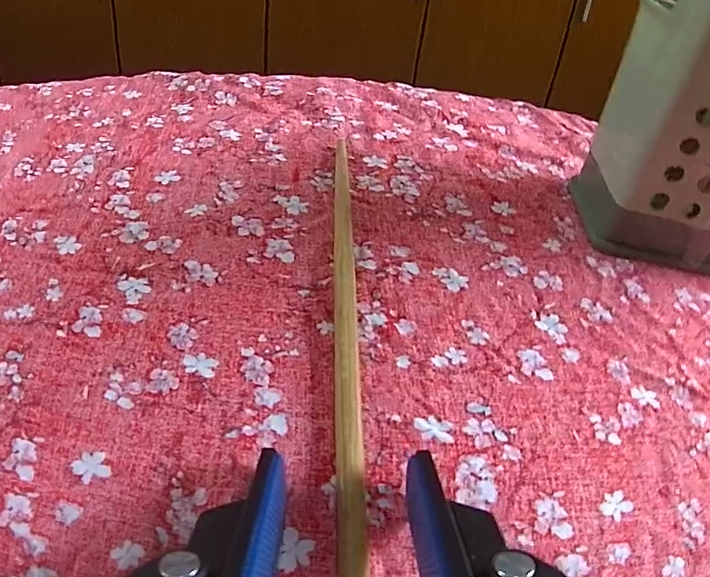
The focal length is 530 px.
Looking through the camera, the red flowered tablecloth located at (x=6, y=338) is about 14.4 centimeters away.
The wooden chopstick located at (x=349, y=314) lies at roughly 16.3 centimeters from the camera.
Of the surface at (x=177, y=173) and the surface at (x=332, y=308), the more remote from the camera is the surface at (x=177, y=173).
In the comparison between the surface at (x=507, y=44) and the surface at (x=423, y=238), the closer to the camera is the surface at (x=423, y=238).
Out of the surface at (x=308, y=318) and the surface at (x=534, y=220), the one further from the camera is the surface at (x=534, y=220).
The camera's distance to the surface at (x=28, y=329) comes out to 14.8 centimeters.
